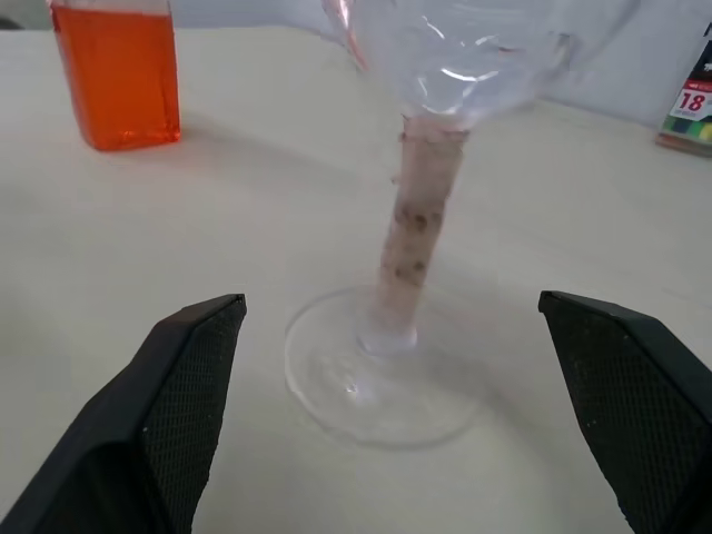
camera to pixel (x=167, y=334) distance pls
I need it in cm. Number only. 7.3
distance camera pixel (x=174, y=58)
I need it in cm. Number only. 25.2
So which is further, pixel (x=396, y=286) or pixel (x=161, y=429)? pixel (x=396, y=286)
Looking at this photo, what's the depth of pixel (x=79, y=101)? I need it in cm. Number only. 23.8
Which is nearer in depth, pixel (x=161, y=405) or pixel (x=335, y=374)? pixel (x=161, y=405)
